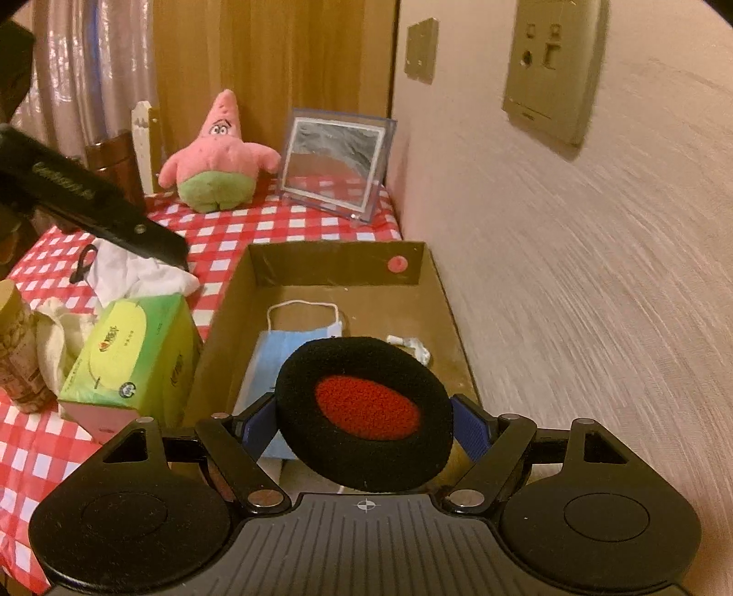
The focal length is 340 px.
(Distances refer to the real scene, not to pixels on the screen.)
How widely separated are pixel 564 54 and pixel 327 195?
495 millimetres

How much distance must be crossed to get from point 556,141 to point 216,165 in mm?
554

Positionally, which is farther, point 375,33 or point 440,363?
point 375,33

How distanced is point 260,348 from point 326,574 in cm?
30.9

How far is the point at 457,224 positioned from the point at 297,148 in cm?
39.7

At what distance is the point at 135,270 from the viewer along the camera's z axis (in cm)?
38.2

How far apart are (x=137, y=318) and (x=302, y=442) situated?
9.18 inches

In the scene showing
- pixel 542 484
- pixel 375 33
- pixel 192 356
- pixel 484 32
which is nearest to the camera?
pixel 542 484

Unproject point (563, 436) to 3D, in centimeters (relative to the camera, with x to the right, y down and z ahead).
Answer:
(5.9, 3.6, 8.6)

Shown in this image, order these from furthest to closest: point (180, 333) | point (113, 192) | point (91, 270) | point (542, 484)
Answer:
point (91, 270), point (180, 333), point (113, 192), point (542, 484)

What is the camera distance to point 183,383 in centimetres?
28.3

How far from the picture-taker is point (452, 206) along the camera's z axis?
0.310 metres

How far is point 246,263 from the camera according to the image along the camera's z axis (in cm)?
37.6

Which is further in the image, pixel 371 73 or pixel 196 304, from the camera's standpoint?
pixel 371 73

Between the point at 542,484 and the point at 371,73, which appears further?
the point at 371,73

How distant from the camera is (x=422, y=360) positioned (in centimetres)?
33.4

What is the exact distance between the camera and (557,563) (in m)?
0.038

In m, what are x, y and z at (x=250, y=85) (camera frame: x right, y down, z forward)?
(-0.233, -0.467, 0.551)

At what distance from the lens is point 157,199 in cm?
64.9

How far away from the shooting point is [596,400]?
122mm

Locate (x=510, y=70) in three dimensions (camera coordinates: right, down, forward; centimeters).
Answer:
(8.9, -15.1, 15.7)

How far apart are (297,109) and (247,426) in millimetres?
603

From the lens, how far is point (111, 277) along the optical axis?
1.218 ft
